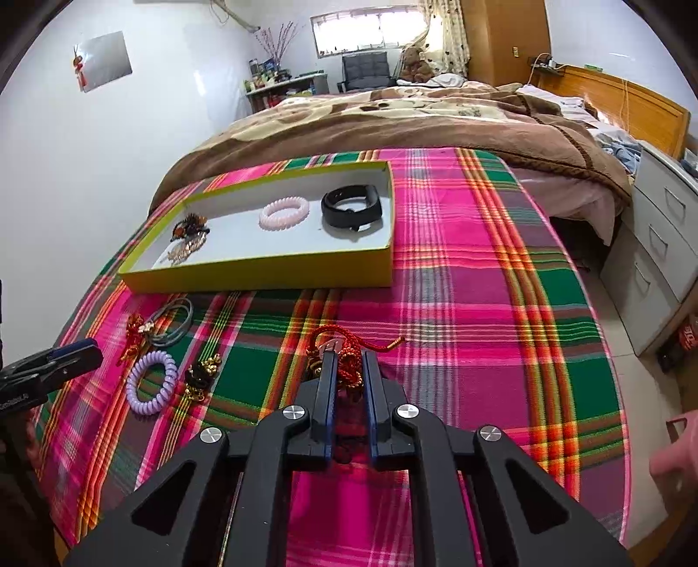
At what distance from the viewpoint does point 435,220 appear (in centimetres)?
22.2

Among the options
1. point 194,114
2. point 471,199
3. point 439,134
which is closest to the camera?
point 471,199

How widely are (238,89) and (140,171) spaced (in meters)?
1.444

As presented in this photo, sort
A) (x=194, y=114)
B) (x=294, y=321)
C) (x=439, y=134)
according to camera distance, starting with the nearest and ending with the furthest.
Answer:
(x=294, y=321), (x=439, y=134), (x=194, y=114)

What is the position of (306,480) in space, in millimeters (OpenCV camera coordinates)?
(-19, 89, 103)

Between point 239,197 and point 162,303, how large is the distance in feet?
0.526

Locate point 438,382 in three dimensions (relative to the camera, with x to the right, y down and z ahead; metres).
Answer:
(0.047, 0.047, 0.128)

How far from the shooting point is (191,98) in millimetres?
1392

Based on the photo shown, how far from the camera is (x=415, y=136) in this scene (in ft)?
2.015

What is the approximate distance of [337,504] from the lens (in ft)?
0.307

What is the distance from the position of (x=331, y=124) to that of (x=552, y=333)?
0.854 m

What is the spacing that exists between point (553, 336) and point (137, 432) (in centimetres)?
28.0

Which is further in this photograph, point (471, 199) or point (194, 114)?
point (194, 114)

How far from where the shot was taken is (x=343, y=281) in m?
0.177

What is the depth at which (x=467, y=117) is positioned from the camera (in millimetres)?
736

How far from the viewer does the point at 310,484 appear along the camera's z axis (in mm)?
102

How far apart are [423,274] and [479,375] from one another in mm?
80

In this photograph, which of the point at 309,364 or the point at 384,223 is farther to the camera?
the point at 384,223

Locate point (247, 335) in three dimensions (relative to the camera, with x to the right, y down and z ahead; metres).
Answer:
(-0.067, 0.029, 0.170)

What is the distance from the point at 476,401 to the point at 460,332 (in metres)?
0.043

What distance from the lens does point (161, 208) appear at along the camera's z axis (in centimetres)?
39.7

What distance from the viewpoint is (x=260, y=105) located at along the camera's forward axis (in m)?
2.177

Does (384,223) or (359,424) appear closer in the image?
(359,424)
